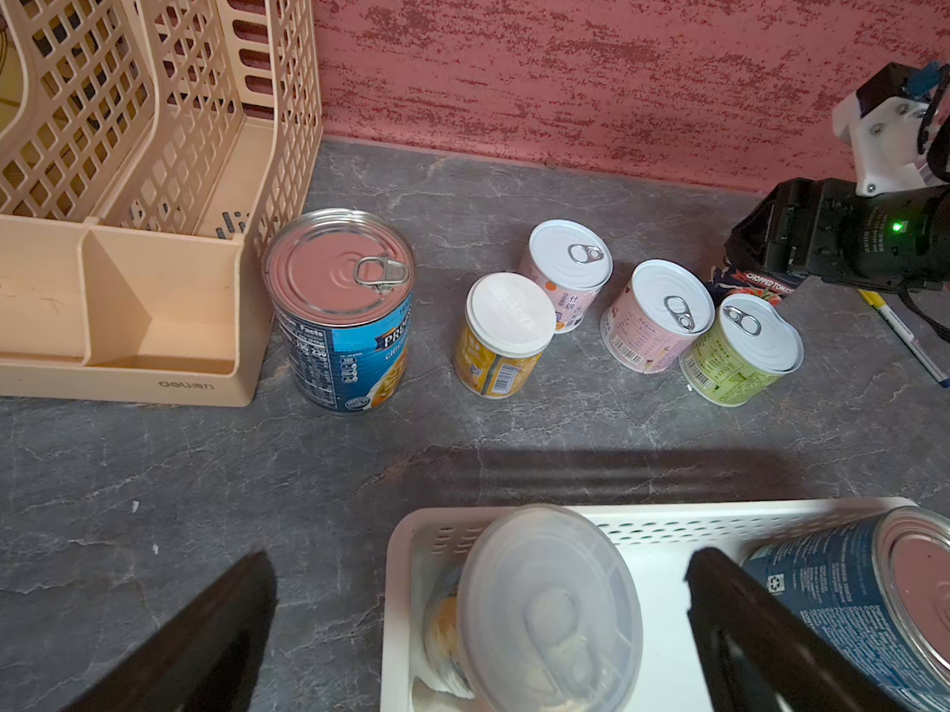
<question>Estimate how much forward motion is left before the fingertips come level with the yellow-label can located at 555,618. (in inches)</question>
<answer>1.0 inches</answer>
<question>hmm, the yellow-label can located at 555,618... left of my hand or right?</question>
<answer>Right</answer>
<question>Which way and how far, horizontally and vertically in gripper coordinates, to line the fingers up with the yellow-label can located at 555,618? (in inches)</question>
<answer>Right by 1.0 inches, down by 2.4 inches</answer>
